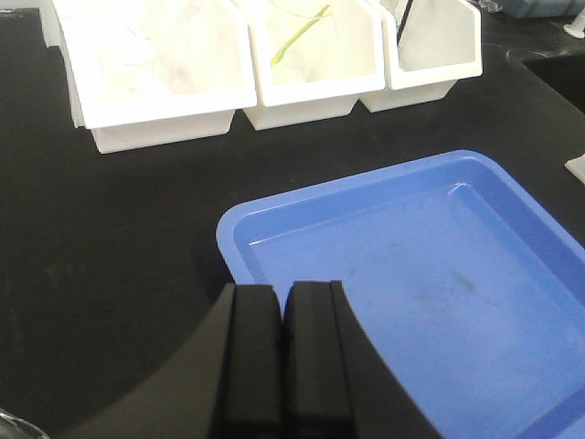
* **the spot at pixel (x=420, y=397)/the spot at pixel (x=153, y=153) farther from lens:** The spot at pixel (x=153, y=153)
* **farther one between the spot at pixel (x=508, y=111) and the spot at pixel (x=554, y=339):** The spot at pixel (x=508, y=111)
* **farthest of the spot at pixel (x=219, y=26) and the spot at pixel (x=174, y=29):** The spot at pixel (x=174, y=29)
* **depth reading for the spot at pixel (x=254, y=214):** 377 mm
